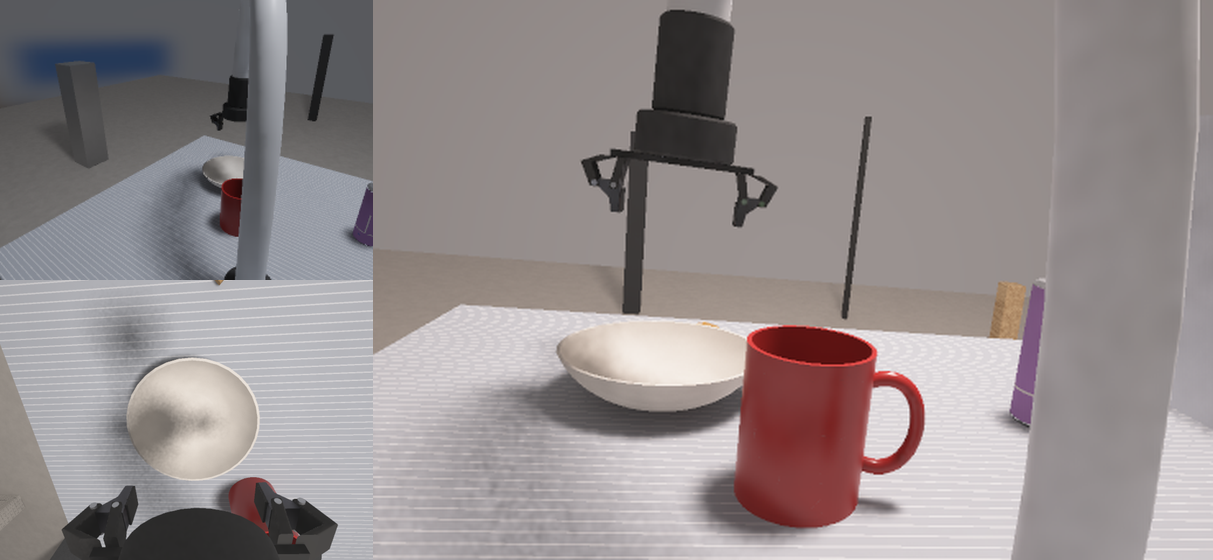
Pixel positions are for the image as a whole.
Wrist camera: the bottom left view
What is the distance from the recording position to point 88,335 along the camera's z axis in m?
0.259

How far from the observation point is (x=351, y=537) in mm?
372

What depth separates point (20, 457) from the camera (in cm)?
127.7

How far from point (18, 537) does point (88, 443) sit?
201.5 centimetres

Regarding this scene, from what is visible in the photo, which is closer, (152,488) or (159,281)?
(159,281)

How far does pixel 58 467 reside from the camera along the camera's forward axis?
0.346 m

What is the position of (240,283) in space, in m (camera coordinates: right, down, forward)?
(0.066, -0.165, 0.228)

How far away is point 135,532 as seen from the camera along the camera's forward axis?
88 millimetres

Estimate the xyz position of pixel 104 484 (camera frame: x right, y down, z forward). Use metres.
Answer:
(-0.153, 0.120, 0.354)

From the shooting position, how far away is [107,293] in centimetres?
23.9

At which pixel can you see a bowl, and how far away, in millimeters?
(193,419), 292 millimeters

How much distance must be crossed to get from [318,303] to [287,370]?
8.4 cm

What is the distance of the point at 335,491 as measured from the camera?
0.333 m

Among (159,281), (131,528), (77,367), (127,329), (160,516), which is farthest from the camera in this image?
(131,528)

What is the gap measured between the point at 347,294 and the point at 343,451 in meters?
0.223

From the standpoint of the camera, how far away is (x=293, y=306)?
0.767ft

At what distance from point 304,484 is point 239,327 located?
28.3cm

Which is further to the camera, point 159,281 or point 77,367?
point 77,367
